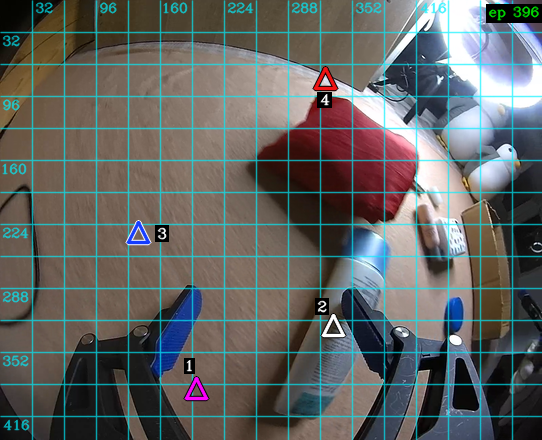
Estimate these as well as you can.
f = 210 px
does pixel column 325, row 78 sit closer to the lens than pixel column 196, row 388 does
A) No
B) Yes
A
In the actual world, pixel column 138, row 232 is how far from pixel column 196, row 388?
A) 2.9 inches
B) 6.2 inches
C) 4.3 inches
C
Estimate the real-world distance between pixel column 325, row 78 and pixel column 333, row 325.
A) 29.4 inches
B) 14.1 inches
B
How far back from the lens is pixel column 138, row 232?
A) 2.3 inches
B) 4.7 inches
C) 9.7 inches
B
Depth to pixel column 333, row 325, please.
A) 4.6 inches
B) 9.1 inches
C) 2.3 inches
A
